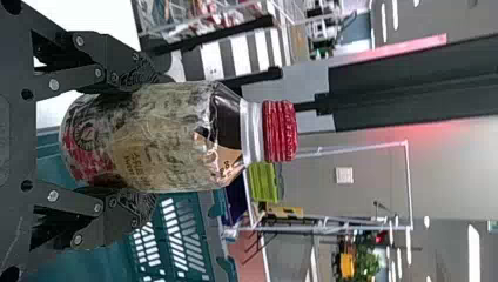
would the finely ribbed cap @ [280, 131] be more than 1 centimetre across Yes
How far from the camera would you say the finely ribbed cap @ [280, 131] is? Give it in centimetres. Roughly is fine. About 15 centimetres
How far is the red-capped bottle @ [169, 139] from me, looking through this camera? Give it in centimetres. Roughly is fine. About 13 centimetres
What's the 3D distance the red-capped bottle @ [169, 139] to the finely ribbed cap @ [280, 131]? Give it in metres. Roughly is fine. About 0.06 metres
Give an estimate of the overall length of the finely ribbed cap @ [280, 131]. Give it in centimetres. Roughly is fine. About 4 centimetres
